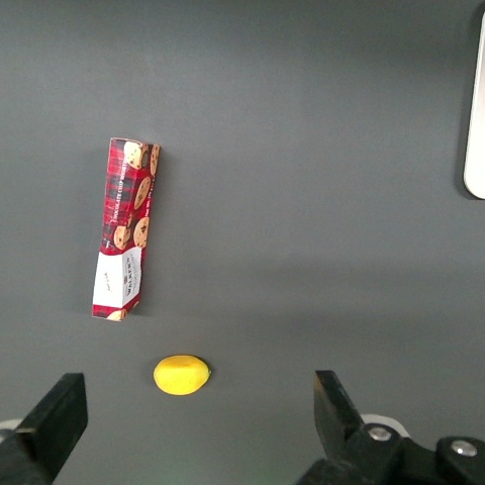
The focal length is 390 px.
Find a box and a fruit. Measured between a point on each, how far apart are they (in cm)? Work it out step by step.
Box: pixel (126, 227), depth ~ 48.4 cm
Fruit: pixel (181, 375), depth ~ 55.7 cm
Difference in the image plane ~ 21.5 cm
Depth difference = 55.7 - 48.4 = 7.3 cm
Straight-line distance = sqrt(difference in the image plane**2 + depth difference**2) = sqrt(21.5**2 + 7.3**2) = 22.7 cm
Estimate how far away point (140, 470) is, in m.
0.636
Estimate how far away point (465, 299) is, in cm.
57.9
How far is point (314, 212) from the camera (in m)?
0.549
